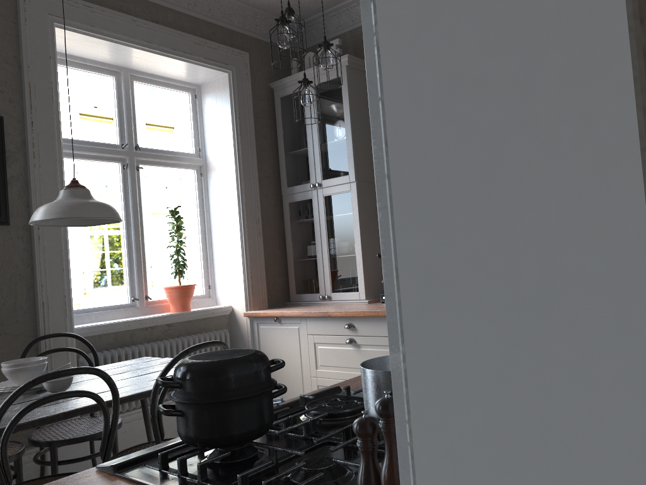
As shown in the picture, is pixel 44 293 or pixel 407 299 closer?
pixel 407 299

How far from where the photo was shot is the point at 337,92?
4.37 meters

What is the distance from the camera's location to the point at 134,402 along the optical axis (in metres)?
3.75

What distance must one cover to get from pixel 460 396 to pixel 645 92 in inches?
8.6

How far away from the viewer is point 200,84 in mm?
4691

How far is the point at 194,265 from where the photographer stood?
880 cm

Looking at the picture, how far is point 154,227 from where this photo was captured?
327 inches

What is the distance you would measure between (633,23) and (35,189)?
354 cm

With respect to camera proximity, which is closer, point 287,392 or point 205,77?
point 287,392

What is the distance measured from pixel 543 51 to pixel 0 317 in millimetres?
3444

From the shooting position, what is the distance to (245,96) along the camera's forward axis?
4579mm

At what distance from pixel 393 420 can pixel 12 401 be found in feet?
4.92

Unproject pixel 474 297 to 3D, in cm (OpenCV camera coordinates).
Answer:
(8, 4, 37)

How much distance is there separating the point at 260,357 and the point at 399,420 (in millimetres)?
555

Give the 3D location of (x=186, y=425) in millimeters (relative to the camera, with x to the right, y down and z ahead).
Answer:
(-269, 307, 936)

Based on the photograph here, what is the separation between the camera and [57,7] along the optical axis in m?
3.44

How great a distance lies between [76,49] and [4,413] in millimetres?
2900

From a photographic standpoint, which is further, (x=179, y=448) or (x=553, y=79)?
(x=179, y=448)

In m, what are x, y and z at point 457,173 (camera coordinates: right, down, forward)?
(0.07, -0.05, 0.38)

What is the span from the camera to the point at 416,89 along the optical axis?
397mm

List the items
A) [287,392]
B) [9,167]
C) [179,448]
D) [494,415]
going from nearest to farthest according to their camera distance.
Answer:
[494,415], [179,448], [9,167], [287,392]

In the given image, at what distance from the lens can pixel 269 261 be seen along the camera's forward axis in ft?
15.3

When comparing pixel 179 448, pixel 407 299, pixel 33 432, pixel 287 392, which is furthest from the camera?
pixel 287 392
